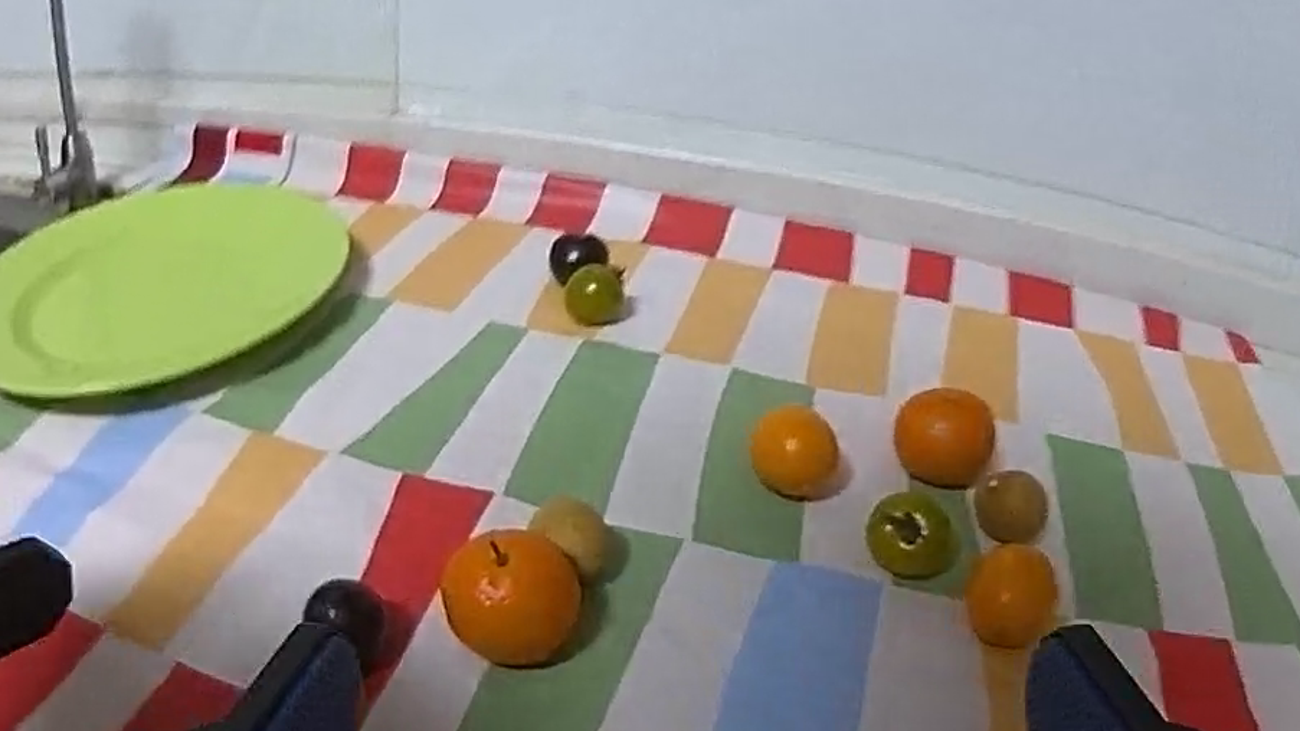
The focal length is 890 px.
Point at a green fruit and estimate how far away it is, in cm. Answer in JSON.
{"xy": [907, 533], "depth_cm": 29.3}
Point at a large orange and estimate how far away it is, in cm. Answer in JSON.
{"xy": [507, 592], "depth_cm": 23.9}
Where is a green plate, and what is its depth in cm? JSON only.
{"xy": [156, 287], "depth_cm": 40.4}
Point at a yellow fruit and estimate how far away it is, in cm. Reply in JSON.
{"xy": [1011, 584], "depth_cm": 26.7}
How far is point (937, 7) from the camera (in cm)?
45.0
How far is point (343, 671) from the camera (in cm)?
9.9
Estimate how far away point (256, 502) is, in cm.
29.3
